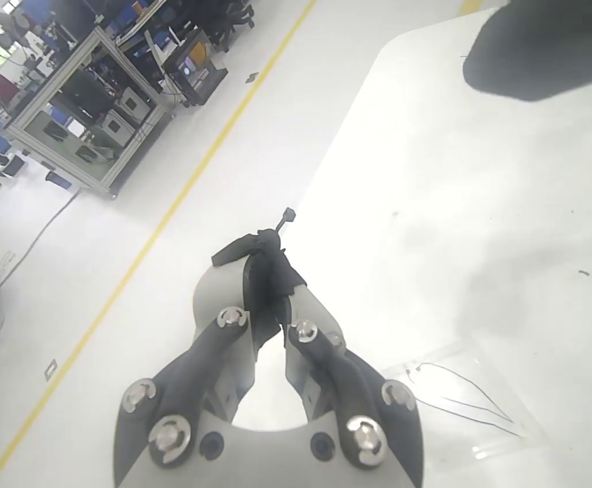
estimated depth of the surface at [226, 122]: 231 centimetres
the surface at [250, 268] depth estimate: 11 centimetres
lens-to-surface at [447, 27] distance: 60 centimetres
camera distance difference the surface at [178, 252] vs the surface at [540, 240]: 139 centimetres
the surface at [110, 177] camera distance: 258 centimetres
